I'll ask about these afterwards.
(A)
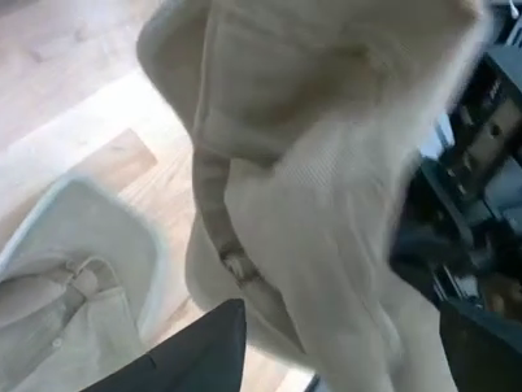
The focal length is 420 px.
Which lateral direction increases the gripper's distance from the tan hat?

right

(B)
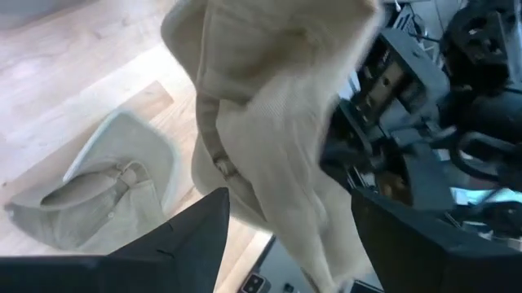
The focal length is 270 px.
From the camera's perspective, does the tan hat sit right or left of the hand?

left

